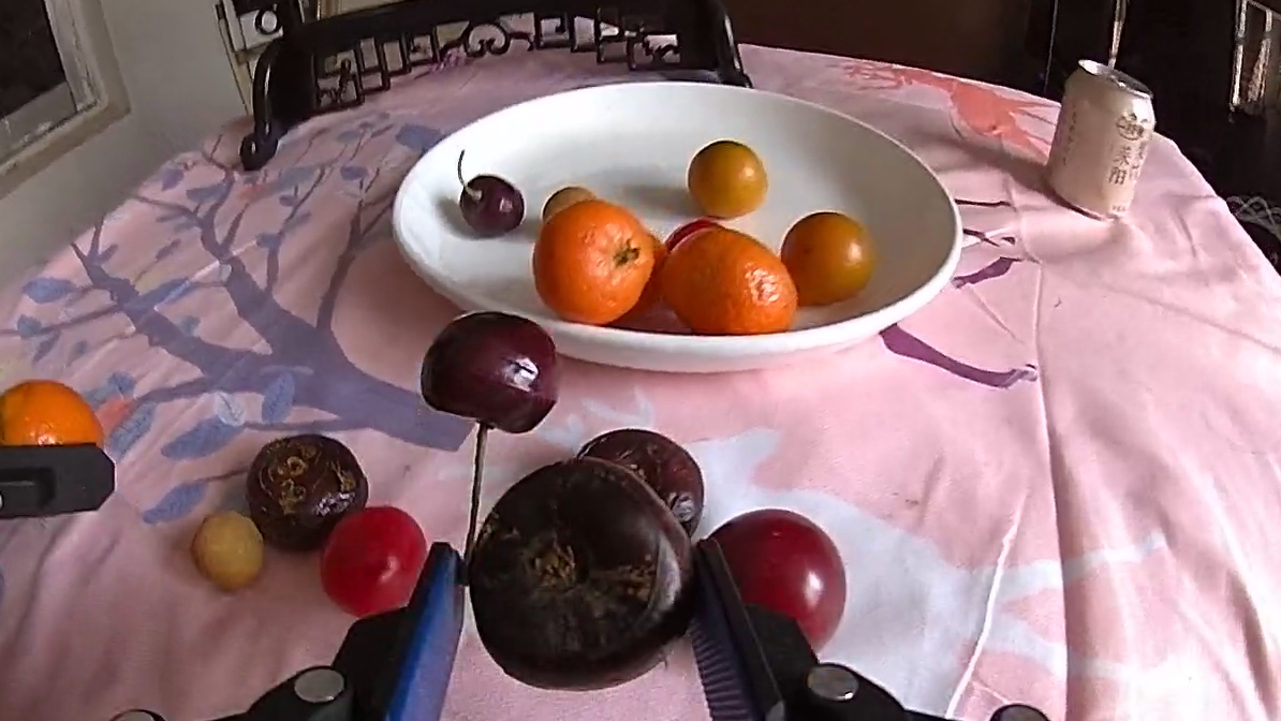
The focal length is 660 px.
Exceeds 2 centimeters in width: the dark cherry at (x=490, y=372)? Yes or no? yes
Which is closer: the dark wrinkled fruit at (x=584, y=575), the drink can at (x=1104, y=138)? the dark wrinkled fruit
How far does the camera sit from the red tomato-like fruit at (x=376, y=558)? approx. 16.5 centimeters
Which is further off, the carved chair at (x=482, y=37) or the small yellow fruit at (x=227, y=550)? the carved chair
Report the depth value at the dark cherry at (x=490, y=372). approx. 13.7 centimeters
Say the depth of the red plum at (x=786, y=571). approx. 14.0 centimeters
